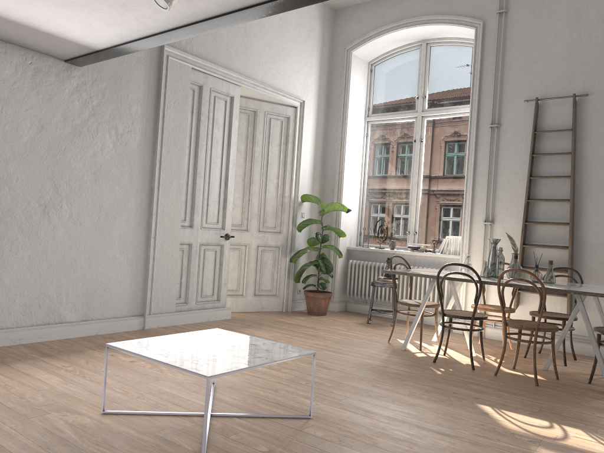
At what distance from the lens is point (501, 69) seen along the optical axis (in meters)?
6.18

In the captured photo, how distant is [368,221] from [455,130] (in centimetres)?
179

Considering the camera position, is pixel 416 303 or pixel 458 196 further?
pixel 458 196

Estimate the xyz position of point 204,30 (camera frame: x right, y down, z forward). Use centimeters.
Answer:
(-68, -139, 364)

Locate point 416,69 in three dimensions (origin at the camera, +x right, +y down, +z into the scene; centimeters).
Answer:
(163, -230, 745)

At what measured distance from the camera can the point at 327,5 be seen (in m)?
7.62

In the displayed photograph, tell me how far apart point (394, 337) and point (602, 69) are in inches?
143

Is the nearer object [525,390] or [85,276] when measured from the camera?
[525,390]

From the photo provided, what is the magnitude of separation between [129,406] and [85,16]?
258 centimetres

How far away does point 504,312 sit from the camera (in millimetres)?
4406

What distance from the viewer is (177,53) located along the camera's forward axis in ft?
18.1

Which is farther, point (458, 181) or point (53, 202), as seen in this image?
point (458, 181)

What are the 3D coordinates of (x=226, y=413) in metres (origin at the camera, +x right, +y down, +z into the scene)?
(-0.44, 1.06, 3.03)

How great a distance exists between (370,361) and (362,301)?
297cm

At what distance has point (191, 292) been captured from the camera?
232 inches

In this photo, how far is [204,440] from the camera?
95.4 inches

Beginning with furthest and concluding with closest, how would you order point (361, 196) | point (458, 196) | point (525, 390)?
point (361, 196) → point (458, 196) → point (525, 390)

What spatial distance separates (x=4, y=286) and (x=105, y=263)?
916 mm

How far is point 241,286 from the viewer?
6.88m

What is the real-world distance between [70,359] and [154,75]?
2900mm

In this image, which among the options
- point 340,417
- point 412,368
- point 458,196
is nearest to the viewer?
point 340,417

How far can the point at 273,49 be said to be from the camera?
675cm

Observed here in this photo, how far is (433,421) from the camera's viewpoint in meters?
3.17
